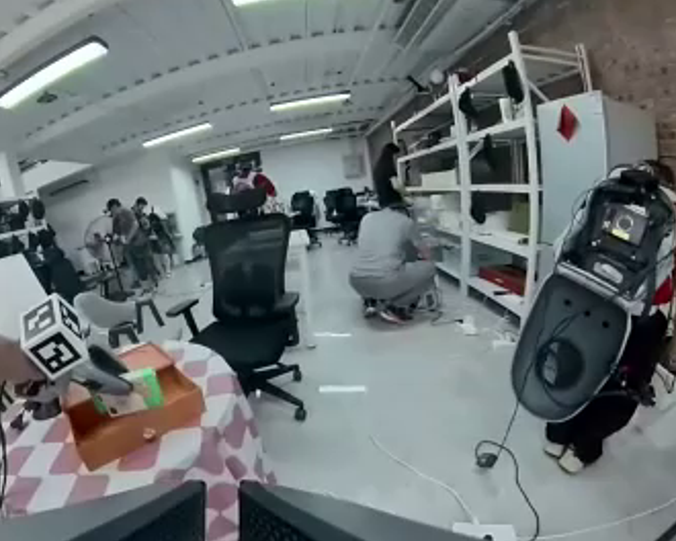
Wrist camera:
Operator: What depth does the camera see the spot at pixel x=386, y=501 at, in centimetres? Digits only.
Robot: 101.8
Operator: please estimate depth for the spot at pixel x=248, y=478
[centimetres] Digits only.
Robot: 52.7
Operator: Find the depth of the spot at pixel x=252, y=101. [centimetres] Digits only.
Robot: 508.3
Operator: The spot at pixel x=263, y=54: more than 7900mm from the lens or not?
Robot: No
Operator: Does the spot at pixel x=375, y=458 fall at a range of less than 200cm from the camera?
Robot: Yes
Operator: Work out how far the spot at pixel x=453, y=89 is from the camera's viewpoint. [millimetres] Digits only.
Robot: 2743
